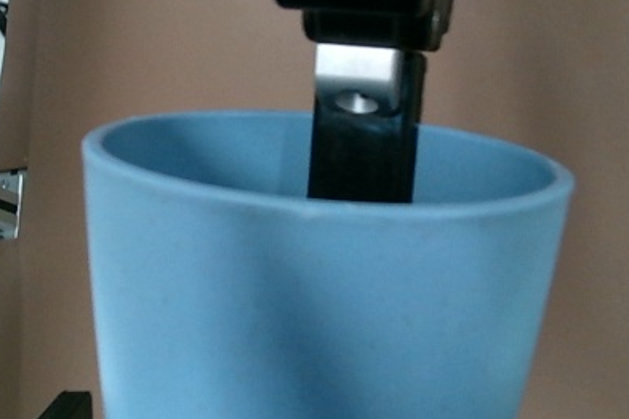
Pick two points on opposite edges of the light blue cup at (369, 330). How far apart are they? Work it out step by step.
Real size ~ 7.5 cm
Endpoints: (96, 330), (538, 330)
Size in the image = 538 - 96 = 442 px
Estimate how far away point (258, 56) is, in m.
0.650
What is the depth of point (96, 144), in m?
0.104
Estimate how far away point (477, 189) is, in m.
0.143
